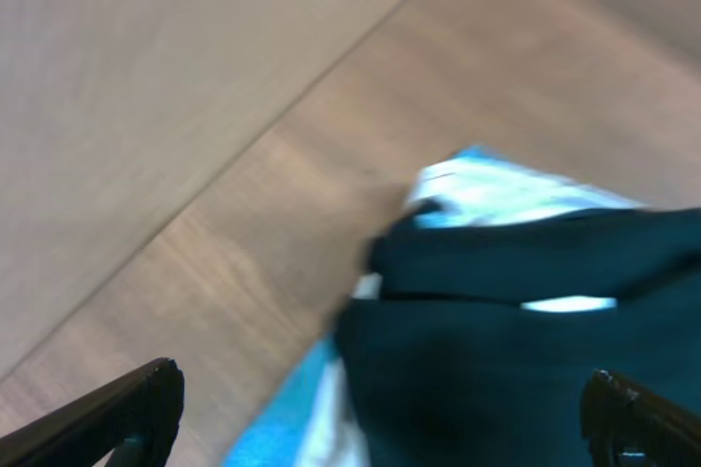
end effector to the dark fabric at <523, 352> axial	2.5 inches
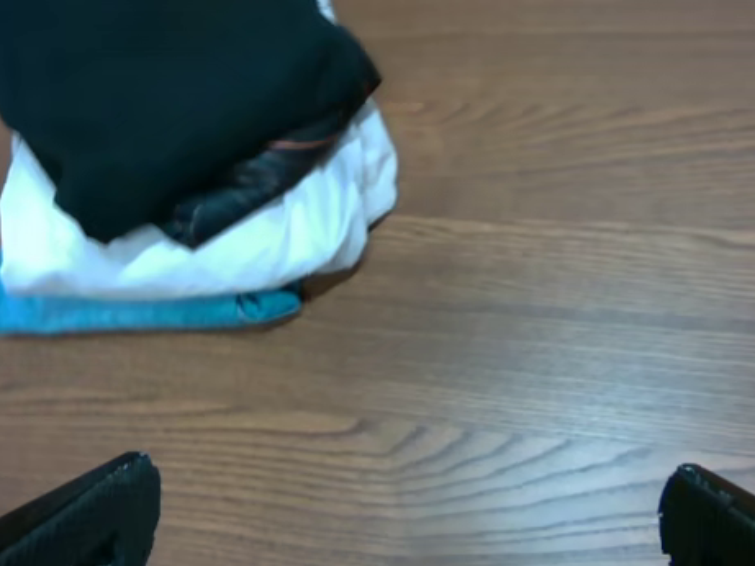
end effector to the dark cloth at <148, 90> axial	10.7 inches
